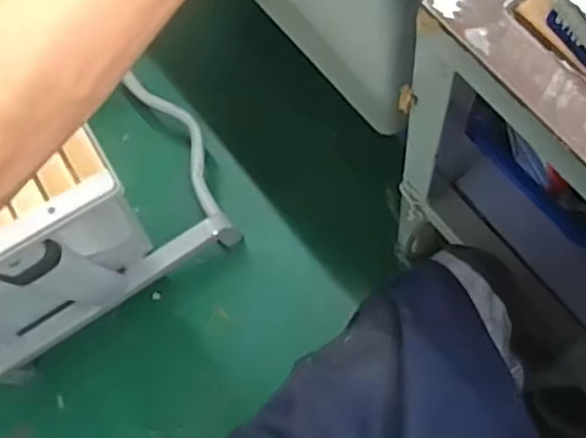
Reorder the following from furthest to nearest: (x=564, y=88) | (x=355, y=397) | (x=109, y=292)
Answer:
(x=109, y=292) → (x=355, y=397) → (x=564, y=88)

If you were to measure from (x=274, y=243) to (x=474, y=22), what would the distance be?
31.50 inches

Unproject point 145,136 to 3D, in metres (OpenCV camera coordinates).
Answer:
(-0.254, -0.151, 1.210)

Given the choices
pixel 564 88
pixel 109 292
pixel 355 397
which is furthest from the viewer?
pixel 109 292

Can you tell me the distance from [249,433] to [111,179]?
1.129 ft

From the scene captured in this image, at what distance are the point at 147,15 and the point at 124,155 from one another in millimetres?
921

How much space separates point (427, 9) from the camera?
1.346ft

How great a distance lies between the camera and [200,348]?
3.839 feet

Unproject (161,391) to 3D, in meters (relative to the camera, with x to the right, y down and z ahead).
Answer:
(-0.204, 0.275, 1.161)

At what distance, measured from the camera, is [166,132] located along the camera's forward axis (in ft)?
3.872

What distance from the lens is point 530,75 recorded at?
0.387m

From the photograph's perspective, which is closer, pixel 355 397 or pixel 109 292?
pixel 355 397

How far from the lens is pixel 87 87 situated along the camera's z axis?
0.326m

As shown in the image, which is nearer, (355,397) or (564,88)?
(564,88)

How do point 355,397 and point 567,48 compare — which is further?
point 355,397

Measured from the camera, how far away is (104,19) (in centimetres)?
32.2

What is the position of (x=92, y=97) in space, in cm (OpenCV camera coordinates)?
(-9.4, -6.0, 33.2)

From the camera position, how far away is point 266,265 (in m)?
1.168

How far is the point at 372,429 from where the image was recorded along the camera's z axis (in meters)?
0.518

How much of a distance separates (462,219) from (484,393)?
0.282 metres

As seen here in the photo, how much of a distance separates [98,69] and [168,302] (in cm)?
86.6

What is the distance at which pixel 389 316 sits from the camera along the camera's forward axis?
583mm

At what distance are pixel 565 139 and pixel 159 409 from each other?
0.935 metres
